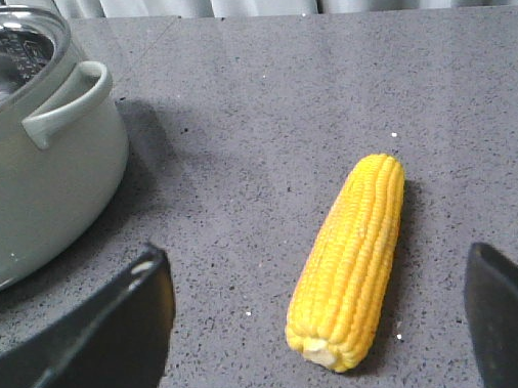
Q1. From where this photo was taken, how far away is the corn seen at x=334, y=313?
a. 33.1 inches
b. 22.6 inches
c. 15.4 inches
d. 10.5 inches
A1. d.

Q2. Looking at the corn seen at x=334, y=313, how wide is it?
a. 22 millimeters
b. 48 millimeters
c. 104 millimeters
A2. b.

